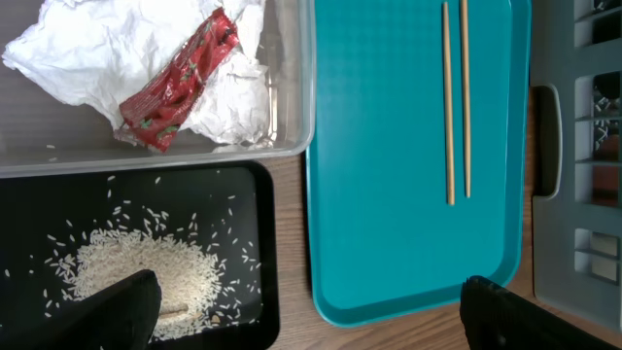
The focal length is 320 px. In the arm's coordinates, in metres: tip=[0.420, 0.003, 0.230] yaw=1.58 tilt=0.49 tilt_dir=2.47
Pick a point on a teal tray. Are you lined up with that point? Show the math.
Teal tray: at (400, 246)
Where the gripper would land: (236, 191)
Offset right in the image ≈ 0.196 m
Offset up in the image ≈ -0.074 m
Image right, in the arm's axes = (cos(yaw), sin(yaw)) = (cos(1.58), sin(1.58)) = (-0.009, 1.000)
Image up, in the arm's axes = (-sin(yaw), cos(yaw)) = (-1.000, -0.009)
Move = offset right × image right + offset up × image up = 0.196 × (-0.009, 1.000) + (-0.074) × (-1.000, -0.009) = (0.072, 0.197) m
Target = tip + move = (0.420, 0.003) + (0.072, 0.197) = (0.492, 0.200) m
Length of the move = √(0.072² + 0.197²) = 0.210 m
Lined up (within 0.02 m)? 0.210 ≥ 0.02, so no
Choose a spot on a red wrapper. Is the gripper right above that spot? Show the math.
Red wrapper: at (156, 110)
Where the gripper would land: (236, 191)
Offset right in the image ≈ -0.064 m
Offset up in the image ≈ 0.071 m
Image right, in the arm's axes = (cos(yaw), sin(yaw)) = (cos(1.58), sin(1.58)) = (-0.009, 1.000)
Image up, in the arm's axes = (-sin(yaw), cos(yaw)) = (-1.000, -0.009)
Move = offset right × image right + offset up × image up = -0.064 × (-0.009, 1.000) + 0.071 × (-1.000, -0.009) = (-0.070, -0.065) m
Target = tip + move = (0.420, 0.003) + (-0.070, -0.065) = (0.350, -0.062) m
Length of the move = √((-0.070)² + (-0.065)²) = 0.096 m
Lined up (within 0.02 m)? 0.096 ≥ 0.02, so no
